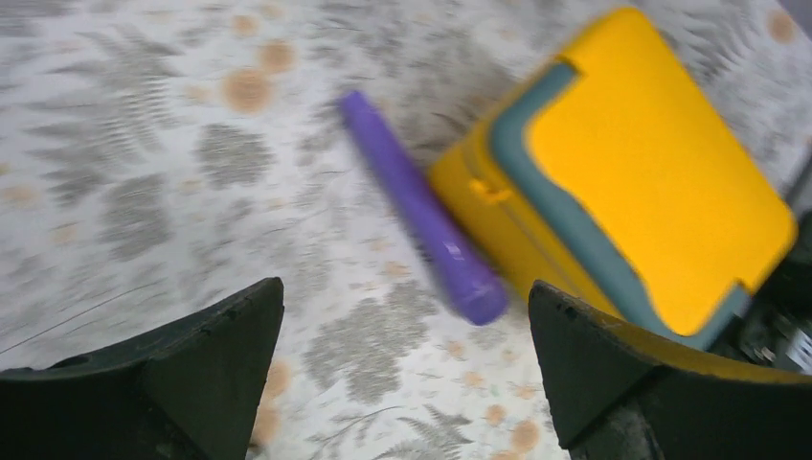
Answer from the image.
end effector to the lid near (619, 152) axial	12 centimeters.
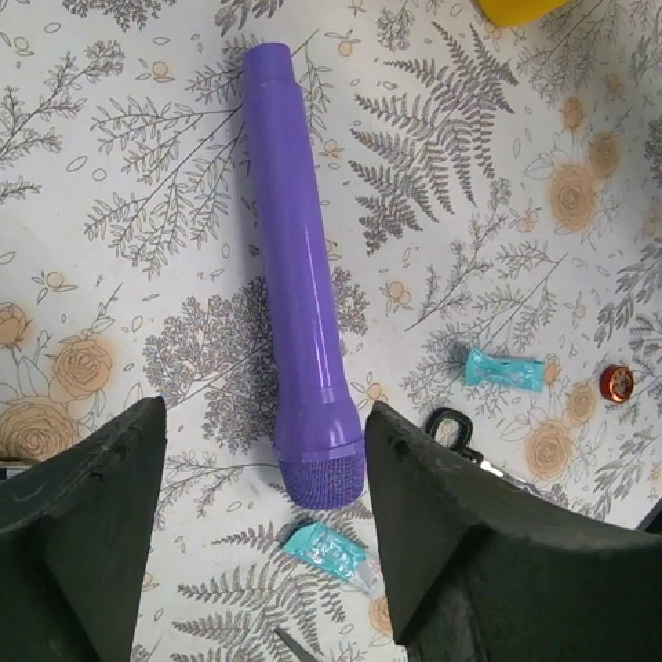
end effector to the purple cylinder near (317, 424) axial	7 centimeters.
